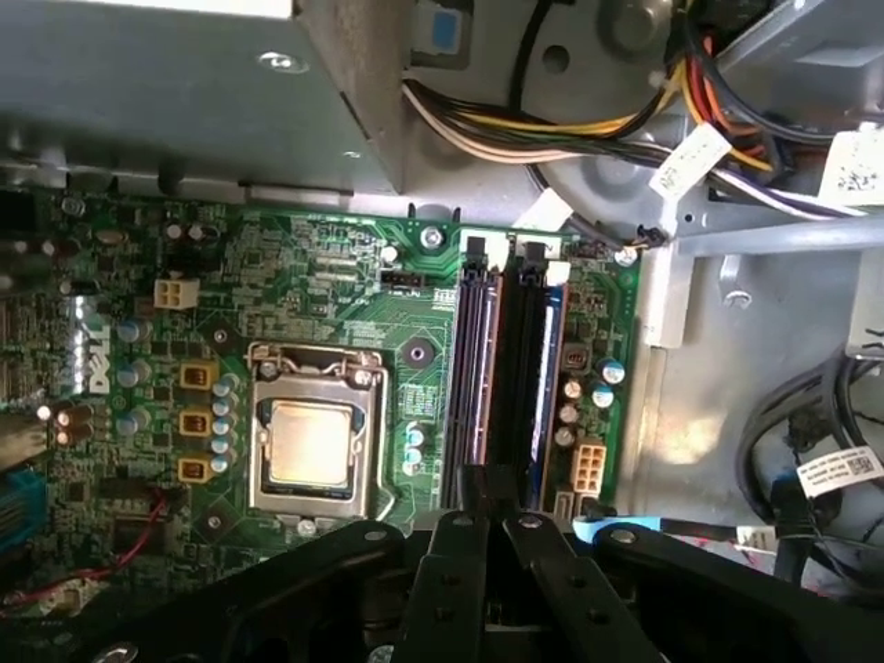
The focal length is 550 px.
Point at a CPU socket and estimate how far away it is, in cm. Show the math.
Location: (321, 397)
Edge pixels: (310, 517), (319, 347)
Size in pixels = sqrt((319 - 310)^2 + (517 - 347)^2) = 170 px
Real size ≈ 6.7 cm
Depth = focal length * real size / size in pixels = 550 * 6.7 / 170 = 21.7 cm
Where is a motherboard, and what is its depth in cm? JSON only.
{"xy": [235, 380], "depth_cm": 20.7}
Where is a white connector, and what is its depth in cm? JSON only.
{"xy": [176, 296], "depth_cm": 19.6}
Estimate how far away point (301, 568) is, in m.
0.098
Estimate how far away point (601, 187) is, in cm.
21.0
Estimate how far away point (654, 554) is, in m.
0.104
